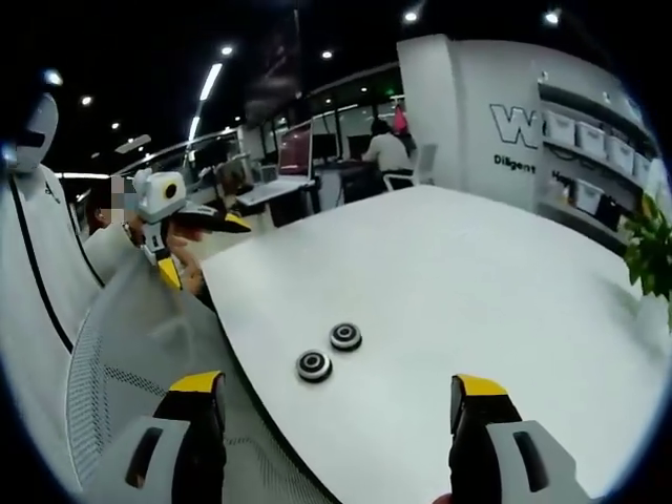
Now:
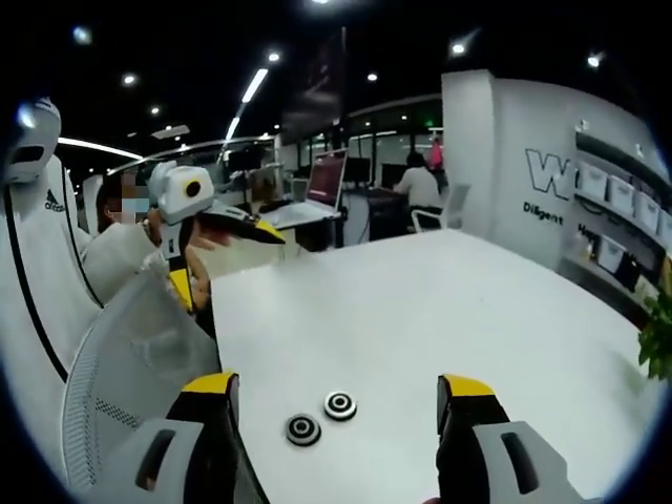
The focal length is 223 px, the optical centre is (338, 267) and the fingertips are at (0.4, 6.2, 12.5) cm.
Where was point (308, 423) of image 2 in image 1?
[318, 357]
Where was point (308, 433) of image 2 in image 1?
[319, 366]
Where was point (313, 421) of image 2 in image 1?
[323, 354]
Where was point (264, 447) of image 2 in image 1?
[277, 391]
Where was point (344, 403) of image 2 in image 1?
[349, 333]
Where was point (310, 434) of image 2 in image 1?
[321, 367]
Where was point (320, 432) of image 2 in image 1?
[331, 364]
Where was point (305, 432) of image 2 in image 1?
[316, 365]
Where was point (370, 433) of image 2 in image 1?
[378, 367]
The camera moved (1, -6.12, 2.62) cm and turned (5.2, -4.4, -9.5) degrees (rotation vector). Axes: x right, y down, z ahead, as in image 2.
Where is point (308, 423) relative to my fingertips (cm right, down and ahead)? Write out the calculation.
In image 1: (318, 357)
Lens distortion: too large to triangulate
Estimated depth ≈ 22.1 cm
Right of the camera ≈ -3.7 cm
Down from the camera ≈ 19.1 cm
Offset = (right, down, depth) − fingertips = (-3.7, 19.1, 22.1) − (0.4, 6.2, 12.5) = (-4.1, 12.9, 9.6) cm
Between the fingers? no
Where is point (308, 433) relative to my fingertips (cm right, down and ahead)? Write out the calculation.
In image 1: (319, 366)
Lens distortion: too large to triangulate
Estimated depth ≈ 21.0 cm
Right of the camera ≈ -3.7 cm
Down from the camera ≈ 19.8 cm
Offset = (right, down, depth) − fingertips = (-3.7, 19.8, 21.0) − (0.4, 6.2, 12.5) = (-4.1, 13.6, 8.5) cm
Between the fingers? no
